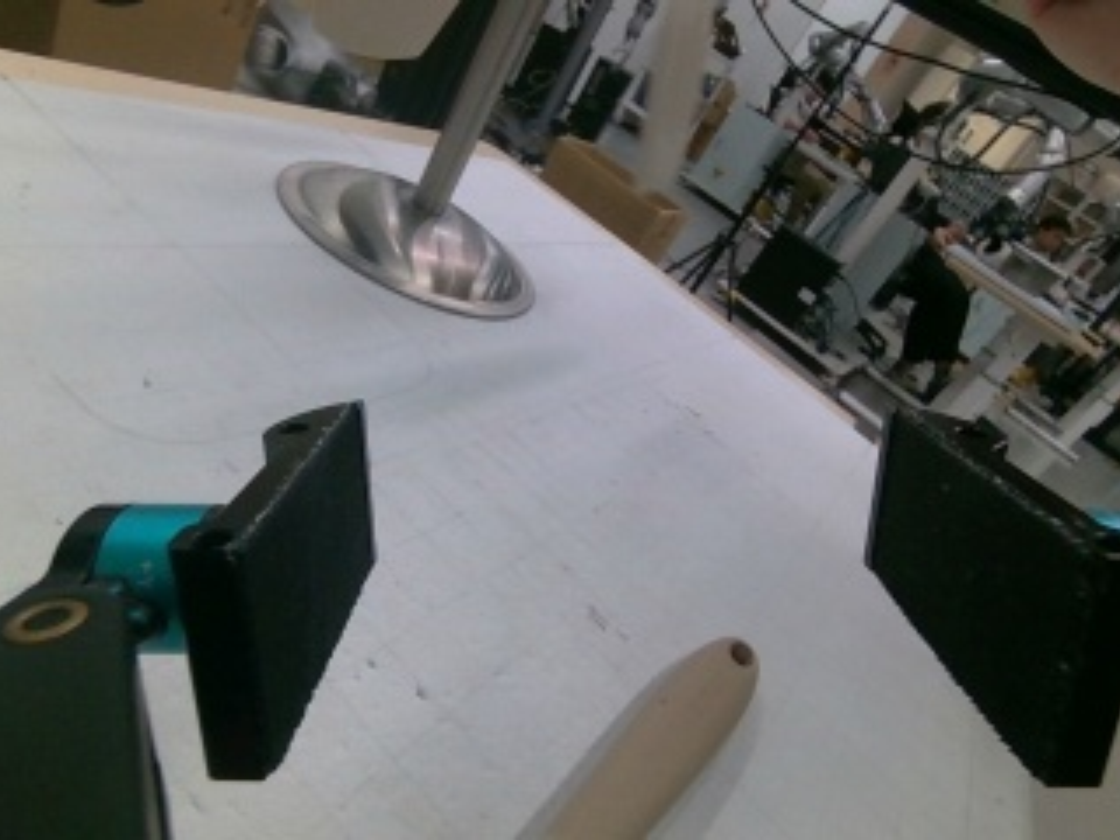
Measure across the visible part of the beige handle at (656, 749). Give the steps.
Real span ~ 2.2 cm
Edge pixels: (627, 725), (695, 780)
Apparent span = sqrt((695 - 627)**2 + (780 - 725)**2) = 87 px
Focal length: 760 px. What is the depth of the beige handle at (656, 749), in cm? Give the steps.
Depth = focal length * real span / apparent span = 760 * 2.2 / 87 = 19.2 cm
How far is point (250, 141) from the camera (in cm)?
40.7
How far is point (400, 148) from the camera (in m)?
0.53
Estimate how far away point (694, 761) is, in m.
0.20
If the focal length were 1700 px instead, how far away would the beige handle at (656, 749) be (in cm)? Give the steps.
Depth = focal length * real span / apparent span = 1700 * 2.2 / 87 = 43.0 cm
